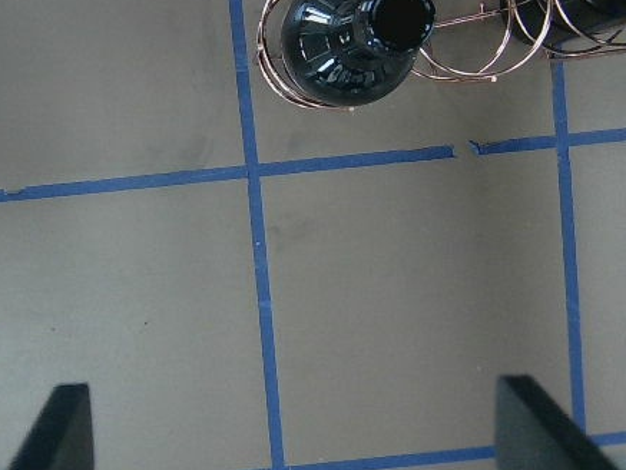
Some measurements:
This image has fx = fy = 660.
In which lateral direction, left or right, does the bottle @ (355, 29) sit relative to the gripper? Right.
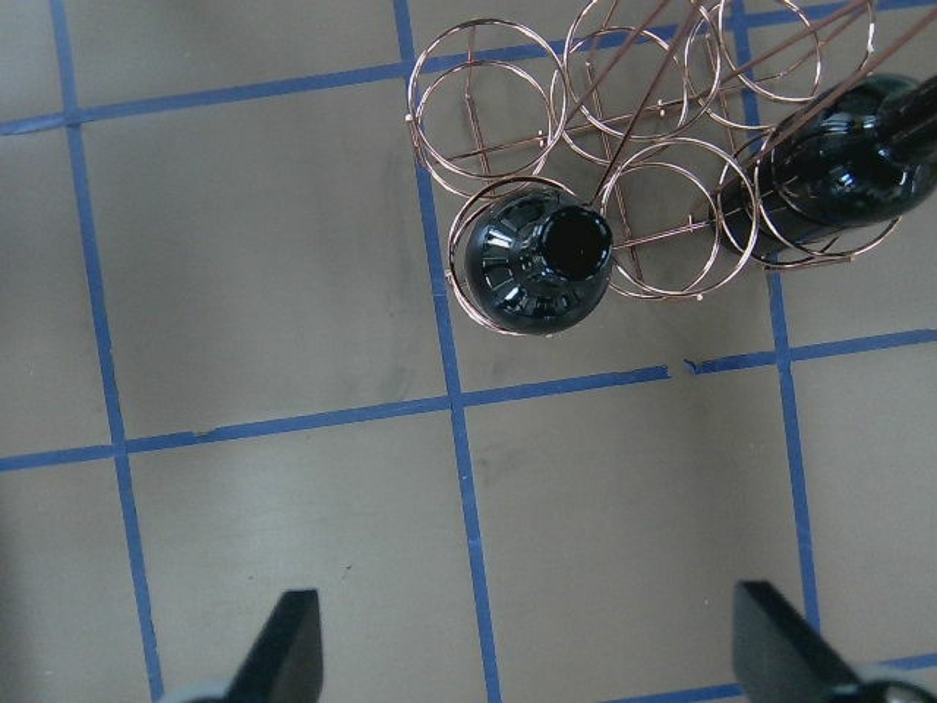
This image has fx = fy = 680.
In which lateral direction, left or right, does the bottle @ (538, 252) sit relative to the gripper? Right.
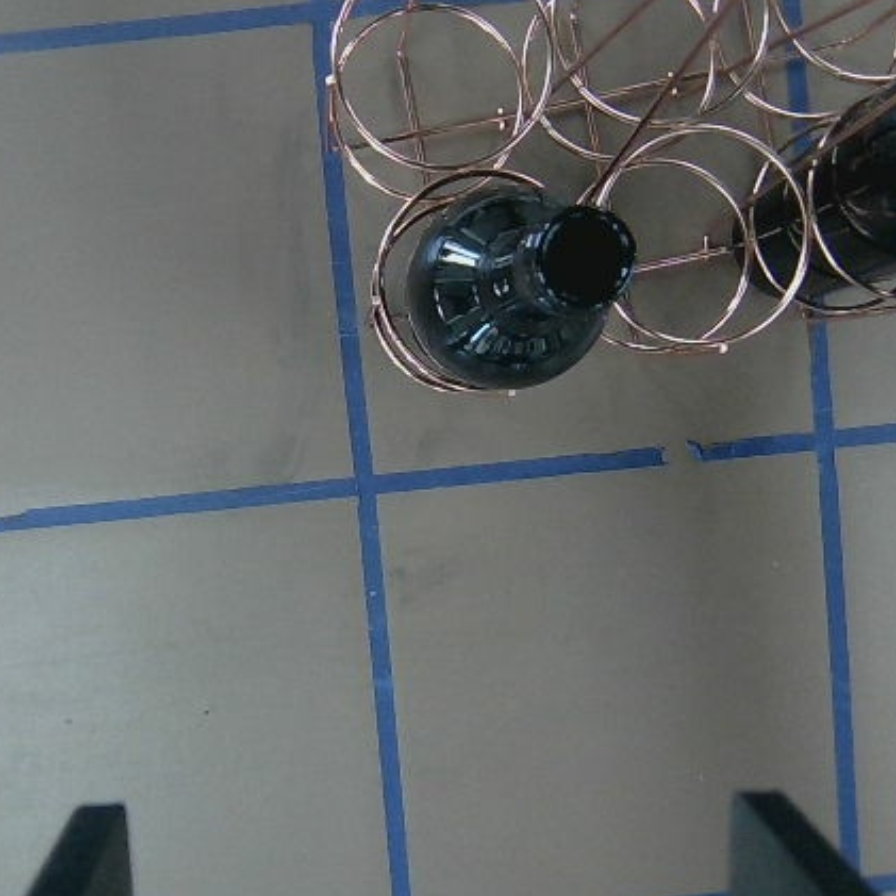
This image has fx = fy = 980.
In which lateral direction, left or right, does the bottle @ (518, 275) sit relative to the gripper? Right.
